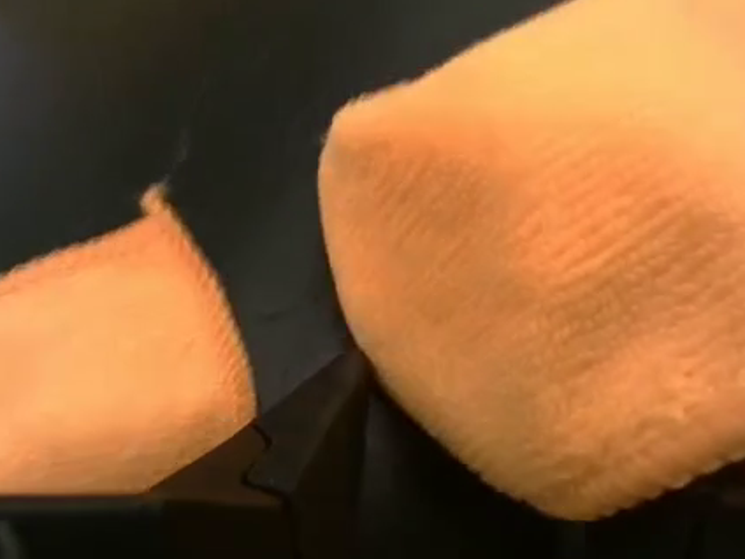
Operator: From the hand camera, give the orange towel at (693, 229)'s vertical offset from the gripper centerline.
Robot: up 3.8 cm
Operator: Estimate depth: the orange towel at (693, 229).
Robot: roughly 6.8 cm
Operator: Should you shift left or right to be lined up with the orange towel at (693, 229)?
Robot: right
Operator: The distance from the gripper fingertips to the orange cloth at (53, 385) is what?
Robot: roughly 7.6 cm
